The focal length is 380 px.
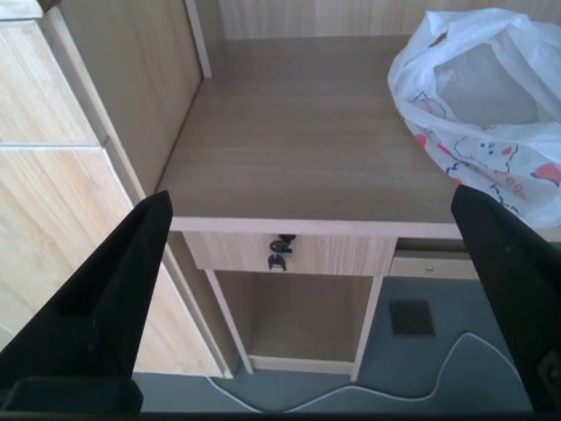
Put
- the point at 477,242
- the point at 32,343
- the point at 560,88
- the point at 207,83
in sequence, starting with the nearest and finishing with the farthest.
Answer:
the point at 32,343 → the point at 477,242 → the point at 560,88 → the point at 207,83

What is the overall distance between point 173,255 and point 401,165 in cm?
33.2

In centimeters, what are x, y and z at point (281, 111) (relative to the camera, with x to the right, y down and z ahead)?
(0.1, -14.7, 57.2)

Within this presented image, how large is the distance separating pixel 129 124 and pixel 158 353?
1.834 ft

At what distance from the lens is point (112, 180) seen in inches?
16.46

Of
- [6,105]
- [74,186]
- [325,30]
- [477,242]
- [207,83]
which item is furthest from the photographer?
[325,30]

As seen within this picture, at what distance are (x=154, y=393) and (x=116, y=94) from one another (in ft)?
2.62

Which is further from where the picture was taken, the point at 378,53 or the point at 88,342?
the point at 378,53

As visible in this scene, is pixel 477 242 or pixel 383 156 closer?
pixel 477 242

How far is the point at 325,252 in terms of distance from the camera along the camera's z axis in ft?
1.65

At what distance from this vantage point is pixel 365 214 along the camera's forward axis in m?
0.45

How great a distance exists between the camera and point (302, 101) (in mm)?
586

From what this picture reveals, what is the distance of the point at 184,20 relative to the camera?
0.55 m

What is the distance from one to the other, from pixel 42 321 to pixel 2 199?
476mm

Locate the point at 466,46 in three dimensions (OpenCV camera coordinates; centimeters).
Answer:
(25.8, -22.7, 53.2)

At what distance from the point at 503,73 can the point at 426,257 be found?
0.955ft

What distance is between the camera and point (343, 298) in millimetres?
942

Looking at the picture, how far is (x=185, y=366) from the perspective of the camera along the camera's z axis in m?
0.84

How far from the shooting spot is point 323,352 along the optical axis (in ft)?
2.88

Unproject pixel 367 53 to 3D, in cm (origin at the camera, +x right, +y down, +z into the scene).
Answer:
(14.9, -26.9, 65.7)

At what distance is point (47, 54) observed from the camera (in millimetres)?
313

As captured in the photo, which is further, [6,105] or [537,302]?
[6,105]

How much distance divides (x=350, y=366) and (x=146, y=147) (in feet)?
2.27
